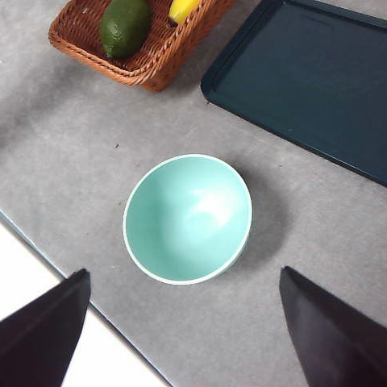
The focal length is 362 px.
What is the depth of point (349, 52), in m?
0.384
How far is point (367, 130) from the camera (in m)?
0.347
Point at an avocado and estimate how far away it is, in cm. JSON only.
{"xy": [123, 27], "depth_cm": 43.9}
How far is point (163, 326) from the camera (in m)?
0.345
